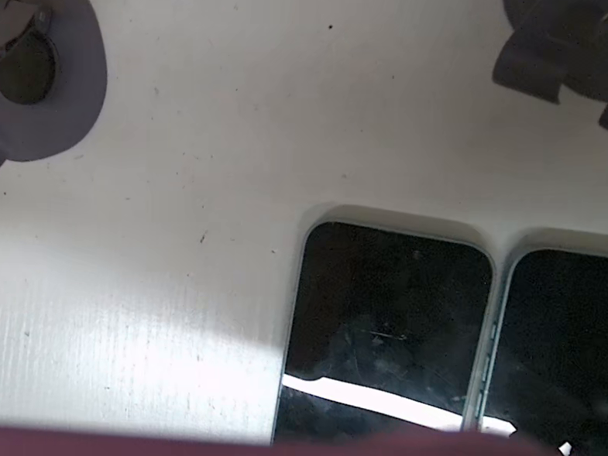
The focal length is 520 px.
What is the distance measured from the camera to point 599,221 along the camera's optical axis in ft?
0.74

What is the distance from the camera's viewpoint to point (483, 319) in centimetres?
22.5

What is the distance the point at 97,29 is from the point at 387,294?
0.554ft

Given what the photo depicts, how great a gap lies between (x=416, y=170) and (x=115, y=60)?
13.9cm

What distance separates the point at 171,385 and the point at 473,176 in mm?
154

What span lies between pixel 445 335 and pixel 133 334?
0.441 ft

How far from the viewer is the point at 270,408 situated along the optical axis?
9.43 inches

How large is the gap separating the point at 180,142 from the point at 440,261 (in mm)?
116

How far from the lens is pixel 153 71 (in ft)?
0.75

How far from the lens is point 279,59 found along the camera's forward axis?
0.23 metres

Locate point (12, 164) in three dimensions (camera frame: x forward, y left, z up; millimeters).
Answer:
(236, 147, 31)

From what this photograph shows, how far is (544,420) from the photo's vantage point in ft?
0.74

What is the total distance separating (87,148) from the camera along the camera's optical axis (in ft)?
0.77

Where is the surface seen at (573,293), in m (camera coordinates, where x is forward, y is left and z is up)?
(0.221, -0.092, -0.022)

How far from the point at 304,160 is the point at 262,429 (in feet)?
0.38

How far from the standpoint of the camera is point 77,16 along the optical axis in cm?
22.7

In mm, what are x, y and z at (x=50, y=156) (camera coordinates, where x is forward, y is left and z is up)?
(234, 124, 33)

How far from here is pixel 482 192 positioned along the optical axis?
22.7 centimetres
